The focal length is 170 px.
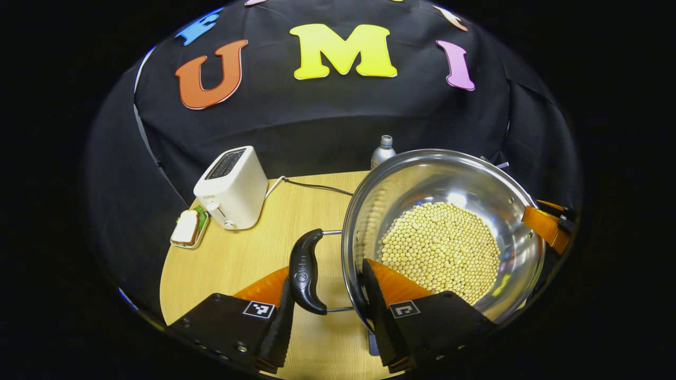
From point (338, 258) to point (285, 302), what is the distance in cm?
25.3

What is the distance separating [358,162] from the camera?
2.095 feet

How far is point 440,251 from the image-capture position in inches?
6.39

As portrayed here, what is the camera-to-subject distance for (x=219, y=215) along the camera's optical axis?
0.325 m

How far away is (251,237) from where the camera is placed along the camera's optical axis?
0.362 metres

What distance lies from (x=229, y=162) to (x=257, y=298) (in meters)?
0.398

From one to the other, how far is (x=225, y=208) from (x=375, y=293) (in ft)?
1.166

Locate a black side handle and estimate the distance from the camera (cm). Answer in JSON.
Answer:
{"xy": [304, 272], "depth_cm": 10.8}

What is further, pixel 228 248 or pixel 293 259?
pixel 228 248

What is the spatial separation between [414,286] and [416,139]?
63.7 centimetres

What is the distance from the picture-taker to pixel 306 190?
0.489 meters

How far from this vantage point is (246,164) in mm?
373

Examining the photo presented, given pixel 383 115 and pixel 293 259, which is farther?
pixel 383 115

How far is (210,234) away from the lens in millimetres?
361

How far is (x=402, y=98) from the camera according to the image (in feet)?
1.556

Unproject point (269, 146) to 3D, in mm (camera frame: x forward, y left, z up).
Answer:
(556, 242, 192)

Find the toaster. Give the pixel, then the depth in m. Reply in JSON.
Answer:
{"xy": [232, 188], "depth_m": 0.307}

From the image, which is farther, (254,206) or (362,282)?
(254,206)

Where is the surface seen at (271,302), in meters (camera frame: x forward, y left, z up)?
(0.074, 0.038, -0.073)
